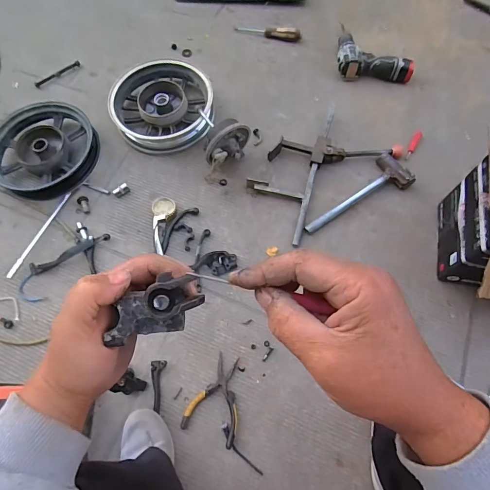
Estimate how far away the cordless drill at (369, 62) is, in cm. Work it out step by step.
Edge pixels: (337, 41), (410, 78)
Physical span parallel to the image plane ≈ 23.1 cm
Apparent span = √((410 − 337)² + (78 − 41)²) = 82 px
Focal length ≈ 360 px
Distance from the camera = focal length × physical span / apparent span = 360 × 23.1 / 82 = 101.4 cm
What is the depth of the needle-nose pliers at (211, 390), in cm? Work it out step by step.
Edge pixels: (220, 352), (186, 428)
Physical span parallel to the image plane ≈ 16.4 cm
Apparent span = √((220 − 186)² + (428 − 352)²) = 83 px
Distance from the camera = focal length × physical span / apparent span = 360 × 16.4 / 83 = 71.1 cm
